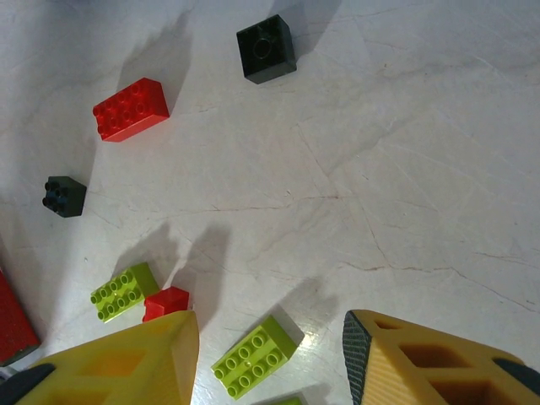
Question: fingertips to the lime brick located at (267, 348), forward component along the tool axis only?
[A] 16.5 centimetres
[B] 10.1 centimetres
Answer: [B] 10.1 centimetres

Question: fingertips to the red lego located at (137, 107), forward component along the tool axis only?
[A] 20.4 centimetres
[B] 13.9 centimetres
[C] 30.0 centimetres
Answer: [A] 20.4 centimetres

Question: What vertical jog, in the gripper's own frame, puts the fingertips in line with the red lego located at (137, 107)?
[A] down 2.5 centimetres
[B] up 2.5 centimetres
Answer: [B] up 2.5 centimetres

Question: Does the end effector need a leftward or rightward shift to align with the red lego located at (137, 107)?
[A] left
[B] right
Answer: [A] left

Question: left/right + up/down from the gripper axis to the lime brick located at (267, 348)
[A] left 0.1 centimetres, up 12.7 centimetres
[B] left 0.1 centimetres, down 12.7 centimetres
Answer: [B] left 0.1 centimetres, down 12.7 centimetres

